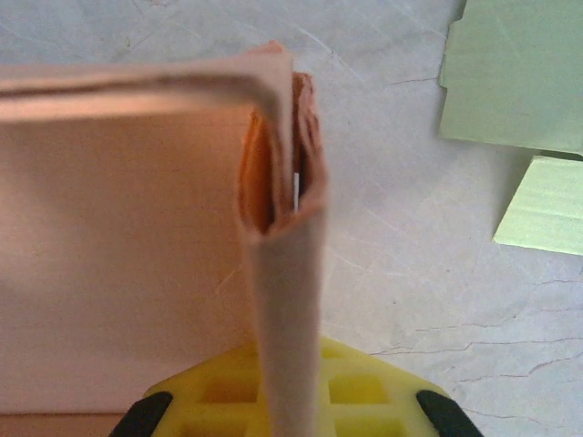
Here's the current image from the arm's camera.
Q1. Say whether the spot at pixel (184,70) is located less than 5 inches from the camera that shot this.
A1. yes

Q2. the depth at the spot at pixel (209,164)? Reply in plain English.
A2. Looking through the camera, the spot at pixel (209,164) is about 3.9 inches away.

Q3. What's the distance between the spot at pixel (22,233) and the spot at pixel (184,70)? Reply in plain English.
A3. distance from the spot at pixel (22,233) to the spot at pixel (184,70) is roughly 2.6 inches

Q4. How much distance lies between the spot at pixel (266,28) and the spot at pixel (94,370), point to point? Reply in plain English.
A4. The segment joining the spot at pixel (266,28) and the spot at pixel (94,370) has a length of 4.7 inches.

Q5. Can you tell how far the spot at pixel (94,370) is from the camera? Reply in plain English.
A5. Along the camera's viewing axis, the spot at pixel (94,370) is 4.6 inches out.

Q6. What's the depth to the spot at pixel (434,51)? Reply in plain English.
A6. As far as I can tell, the spot at pixel (434,51) is 4.4 inches from the camera.

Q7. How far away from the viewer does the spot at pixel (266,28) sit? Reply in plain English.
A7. The spot at pixel (266,28) lies at roughly 4.0 inches from the camera.

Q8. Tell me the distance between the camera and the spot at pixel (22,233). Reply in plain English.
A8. The distance from the camera to the spot at pixel (22,233) comes out to 4.0 inches.

